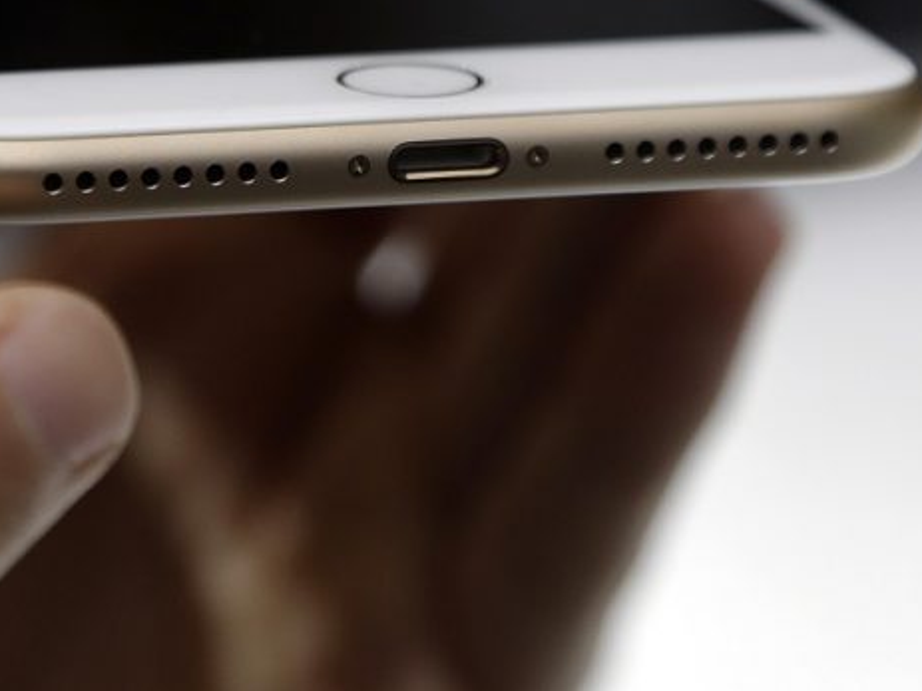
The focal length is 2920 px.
Measured from the camera, the circular home button @ (x=411, y=80) is 21.1 centimetres away.
The segment joining the circular home button @ (x=411, y=80) and point (x=853, y=457) has a length of 12.7 centimetres.
With point (x=192, y=130) set to zero depth, point (x=915, y=335) sits at 14.6 centimetres.
Seen from the camera, point (x=136, y=299) lies at a depth of 28.5 centimetres.
The distance from the camera to point (x=853, y=457) is 31.8 centimetres.
From point (x=192, y=130) to point (x=136, y=299) it is 8.8 centimetres.
